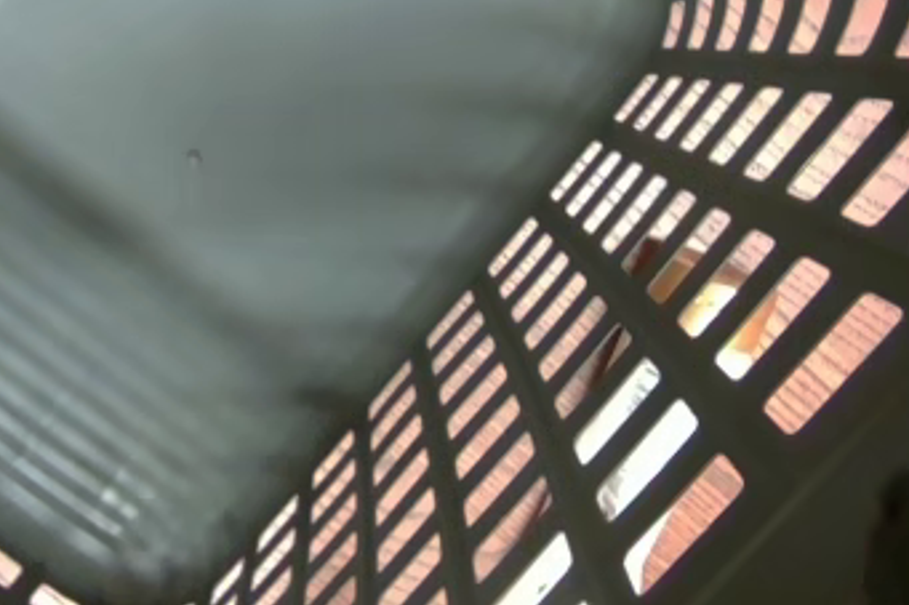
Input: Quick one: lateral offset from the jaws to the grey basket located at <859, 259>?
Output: 0.082 metres right
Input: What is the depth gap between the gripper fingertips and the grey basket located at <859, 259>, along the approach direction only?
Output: About 0.062 metres
